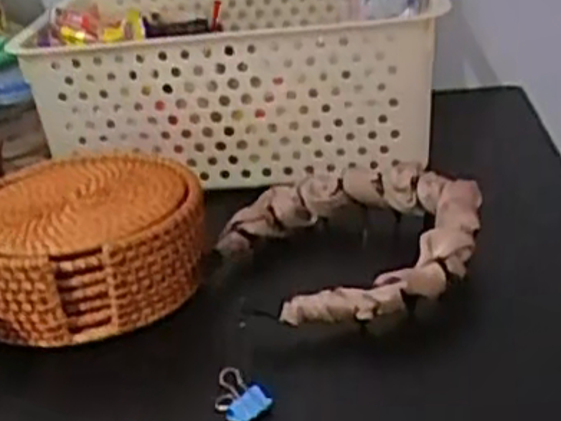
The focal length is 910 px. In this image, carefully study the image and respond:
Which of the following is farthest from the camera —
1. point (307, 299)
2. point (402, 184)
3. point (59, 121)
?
point (59, 121)

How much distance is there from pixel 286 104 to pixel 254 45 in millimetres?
48

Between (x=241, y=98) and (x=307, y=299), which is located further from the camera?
(x=241, y=98)

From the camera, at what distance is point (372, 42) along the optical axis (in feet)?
1.92

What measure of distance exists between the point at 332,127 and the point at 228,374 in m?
0.24

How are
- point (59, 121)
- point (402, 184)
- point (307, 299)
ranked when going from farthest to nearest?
point (59, 121), point (402, 184), point (307, 299)

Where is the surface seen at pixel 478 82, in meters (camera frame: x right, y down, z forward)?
(0.168, -0.109, 0.784)

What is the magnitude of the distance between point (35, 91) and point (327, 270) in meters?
0.24

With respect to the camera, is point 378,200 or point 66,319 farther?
point 378,200

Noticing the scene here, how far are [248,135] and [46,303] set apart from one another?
0.21 m

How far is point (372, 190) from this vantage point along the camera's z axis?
576 millimetres

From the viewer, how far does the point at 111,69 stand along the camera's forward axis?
608 mm

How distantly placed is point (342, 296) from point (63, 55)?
271 mm

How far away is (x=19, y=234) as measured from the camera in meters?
0.49

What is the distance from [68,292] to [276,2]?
401 millimetres

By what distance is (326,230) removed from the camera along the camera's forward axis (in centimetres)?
57.3

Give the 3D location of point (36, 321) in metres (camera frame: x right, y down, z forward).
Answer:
(-0.128, 0.058, 0.473)

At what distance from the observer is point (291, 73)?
605mm

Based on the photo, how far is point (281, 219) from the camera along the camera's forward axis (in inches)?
22.44

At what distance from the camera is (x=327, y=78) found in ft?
1.98

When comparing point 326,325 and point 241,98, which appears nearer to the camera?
point 326,325

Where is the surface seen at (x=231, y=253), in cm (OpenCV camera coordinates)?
(-2.9, 2.6, 54.3)

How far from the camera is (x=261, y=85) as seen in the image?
606mm
